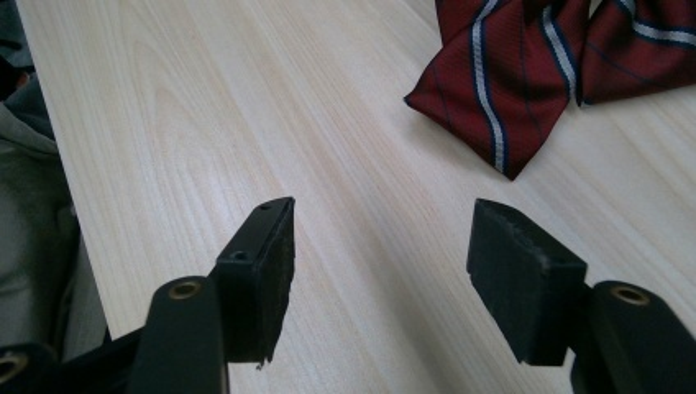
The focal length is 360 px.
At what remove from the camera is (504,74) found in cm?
15.5

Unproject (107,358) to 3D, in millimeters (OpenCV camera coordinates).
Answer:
(-41, 28, 60)

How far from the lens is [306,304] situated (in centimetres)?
16.0

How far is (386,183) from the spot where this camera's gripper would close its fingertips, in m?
0.06

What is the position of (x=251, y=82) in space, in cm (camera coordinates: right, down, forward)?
(-5.3, -6.4, 19.9)

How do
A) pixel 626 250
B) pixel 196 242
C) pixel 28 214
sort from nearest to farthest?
pixel 626 250
pixel 196 242
pixel 28 214

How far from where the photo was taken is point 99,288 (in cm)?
17.9

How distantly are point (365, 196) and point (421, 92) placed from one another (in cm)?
5.3

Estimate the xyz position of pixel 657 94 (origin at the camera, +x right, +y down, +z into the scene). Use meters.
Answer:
(0.139, -0.046, 0.159)

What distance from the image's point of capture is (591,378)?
0.06m

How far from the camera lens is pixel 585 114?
0.16 meters

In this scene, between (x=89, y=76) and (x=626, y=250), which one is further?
(x=89, y=76)

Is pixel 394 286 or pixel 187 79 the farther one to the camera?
pixel 187 79

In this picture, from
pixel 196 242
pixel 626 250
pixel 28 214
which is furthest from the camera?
pixel 28 214

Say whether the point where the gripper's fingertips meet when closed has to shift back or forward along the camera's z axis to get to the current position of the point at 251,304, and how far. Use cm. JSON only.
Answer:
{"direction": "back", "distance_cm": 4.3}

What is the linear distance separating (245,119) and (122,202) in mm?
80

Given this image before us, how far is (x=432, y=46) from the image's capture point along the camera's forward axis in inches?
7.32

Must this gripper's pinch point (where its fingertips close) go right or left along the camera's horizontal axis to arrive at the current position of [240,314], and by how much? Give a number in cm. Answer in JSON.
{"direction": "left", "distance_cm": 3.0}

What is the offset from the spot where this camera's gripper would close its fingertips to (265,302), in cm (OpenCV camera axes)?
(-2.6, 1.5, -4.0)

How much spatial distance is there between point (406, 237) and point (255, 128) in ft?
0.32

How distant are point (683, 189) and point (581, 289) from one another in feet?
0.41

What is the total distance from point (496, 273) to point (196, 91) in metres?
0.19

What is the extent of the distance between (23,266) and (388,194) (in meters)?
0.24

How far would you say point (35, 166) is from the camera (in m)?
0.28

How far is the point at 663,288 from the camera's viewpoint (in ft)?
0.45

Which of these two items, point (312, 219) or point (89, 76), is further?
point (89, 76)

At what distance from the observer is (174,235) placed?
0.18 meters
